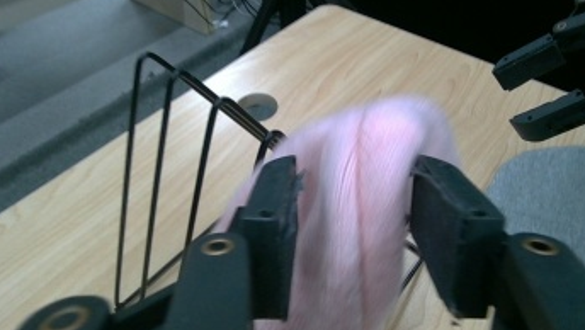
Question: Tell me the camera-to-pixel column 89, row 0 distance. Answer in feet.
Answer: 6.0

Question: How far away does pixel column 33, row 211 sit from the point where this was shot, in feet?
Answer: 1.1

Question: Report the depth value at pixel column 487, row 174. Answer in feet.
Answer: 1.2

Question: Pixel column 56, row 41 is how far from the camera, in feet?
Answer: 5.3

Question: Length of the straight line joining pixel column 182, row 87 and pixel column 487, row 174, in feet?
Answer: 4.1

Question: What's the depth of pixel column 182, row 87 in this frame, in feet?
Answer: 4.6

